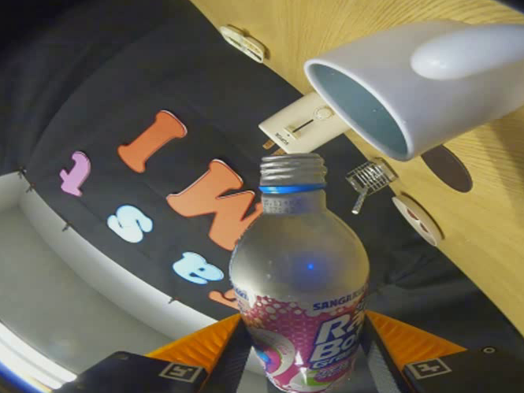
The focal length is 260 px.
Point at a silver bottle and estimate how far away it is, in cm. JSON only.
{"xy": [300, 259], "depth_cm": 9.7}
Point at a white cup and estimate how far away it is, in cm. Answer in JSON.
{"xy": [409, 104], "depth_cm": 8.7}
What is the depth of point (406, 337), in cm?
10.5
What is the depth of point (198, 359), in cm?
9.0
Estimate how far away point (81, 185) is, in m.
0.82
